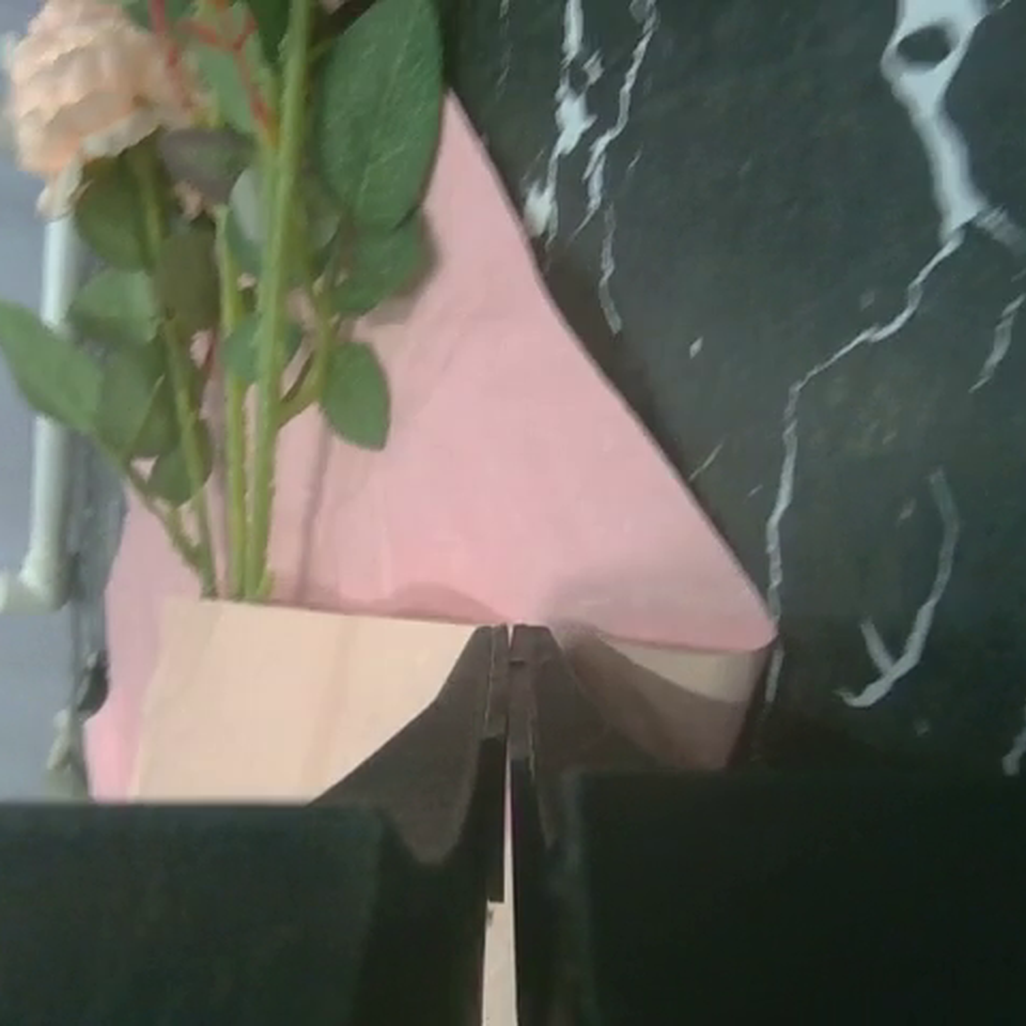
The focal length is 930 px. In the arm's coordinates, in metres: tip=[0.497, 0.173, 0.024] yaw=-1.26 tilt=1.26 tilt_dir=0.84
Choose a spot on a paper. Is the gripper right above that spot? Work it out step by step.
Paper: at (520, 518)
Where the gripper would land: (553, 639)
Offset right in the image ≈ -0.008 m
Offset up in the image ≈ 0.020 m
Image right, in the arm's axes = (cos(yaw), sin(yaw)) = (cos(-1.26), sin(-1.26)) = (0.306, -0.952)
Image up, in the arm's axes = (-sin(yaw), cos(yaw)) = (0.952, 0.306)
Move = offset right × image right + offset up × image up = -0.008 × (0.306, -0.952) + 0.020 × (0.952, 0.306) = (0.017, 0.014) m
Target = tip + move = (0.497, 0.173) + (0.017, 0.014) = (0.514, 0.187) m
Length of the move = √(0.017² + 0.014²) = 0.022 m
Lined up (within 0.02 m)? 0.022 ≥ 0.02, so no
